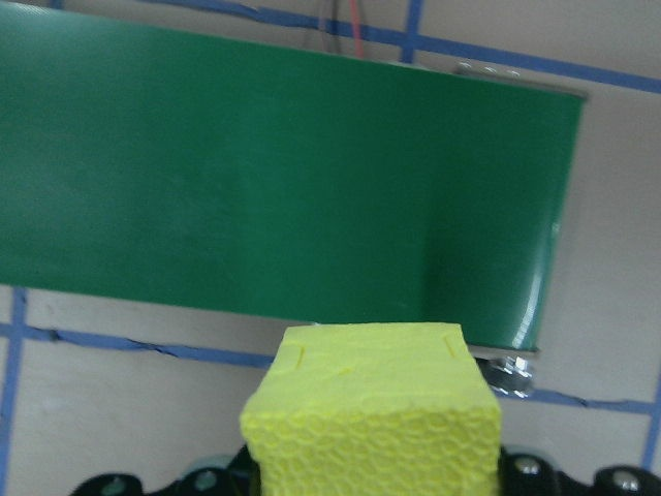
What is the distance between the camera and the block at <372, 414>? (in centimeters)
11.9 cm

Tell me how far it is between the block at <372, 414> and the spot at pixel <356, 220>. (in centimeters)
16.0 cm

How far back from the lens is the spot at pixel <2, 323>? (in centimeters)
33.1 cm

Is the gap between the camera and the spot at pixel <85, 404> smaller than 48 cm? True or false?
True

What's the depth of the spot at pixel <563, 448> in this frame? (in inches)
14.4 in

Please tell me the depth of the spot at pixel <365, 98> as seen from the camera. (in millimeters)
263 mm

